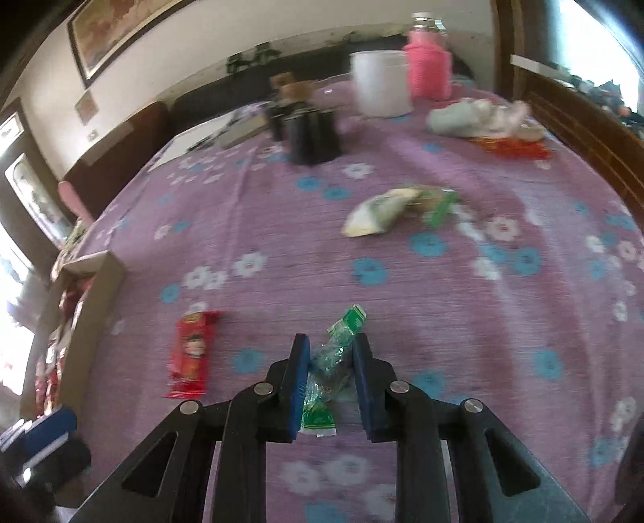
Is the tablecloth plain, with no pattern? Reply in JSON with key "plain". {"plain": false}
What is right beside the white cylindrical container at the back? A pink bottle
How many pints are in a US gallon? There are 8 US pints in a US gallon.
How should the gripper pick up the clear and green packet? Close the jaws gently around its middle so the thin wrapper doesn't tear or slip.
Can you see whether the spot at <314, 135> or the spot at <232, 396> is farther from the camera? The spot at <314, 135>.
